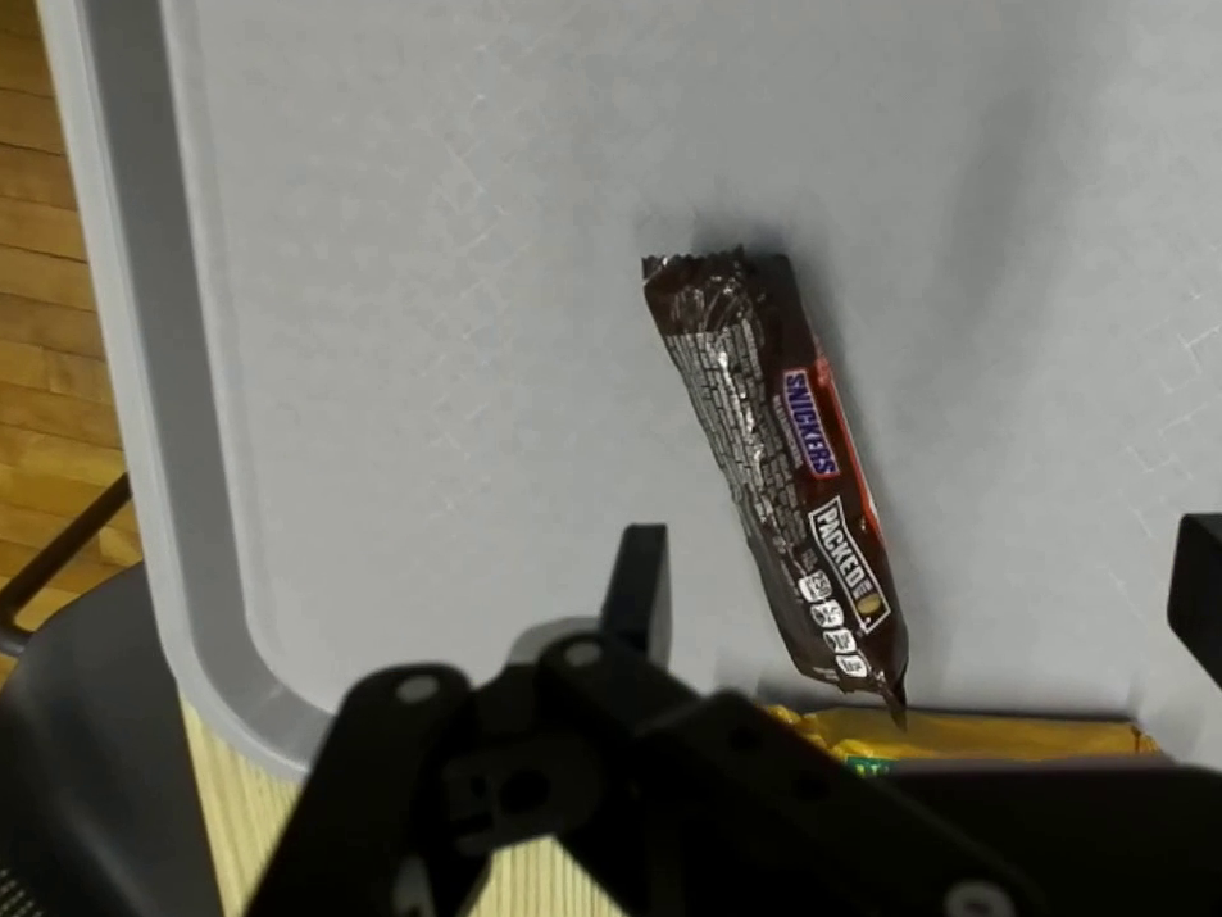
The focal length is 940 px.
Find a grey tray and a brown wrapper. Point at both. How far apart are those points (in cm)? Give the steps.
Grey tray: at (1162, 222), depth ~ 22.3 cm
Brown wrapper: at (722, 296), depth ~ 21.9 cm
Gap in the image plane ~ 10.6 cm
Depth gap = 22.3 - 21.9 = 0.4 cm
Straight-line distance = sqrt(gap in the image plane**2 + depth gap**2) = sqrt(10.6**2 + 0.4**2) = 10.6 cm
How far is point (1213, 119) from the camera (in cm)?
21.3
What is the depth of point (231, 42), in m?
0.23
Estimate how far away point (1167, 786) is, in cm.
9.1
